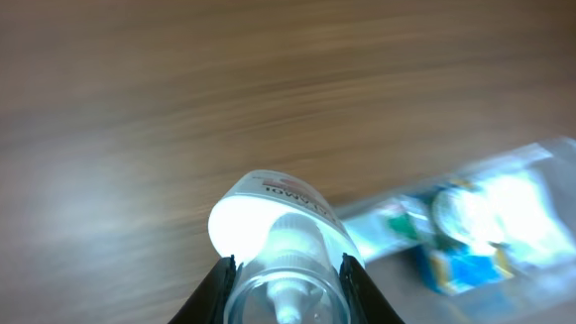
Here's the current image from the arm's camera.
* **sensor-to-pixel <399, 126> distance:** 16.9in
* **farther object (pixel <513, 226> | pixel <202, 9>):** pixel <202, 9>
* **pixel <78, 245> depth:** 14.8in
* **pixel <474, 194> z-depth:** 14.6in
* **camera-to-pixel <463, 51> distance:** 18.3in
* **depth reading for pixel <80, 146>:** 16.0in
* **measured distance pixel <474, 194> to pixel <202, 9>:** 17.3in
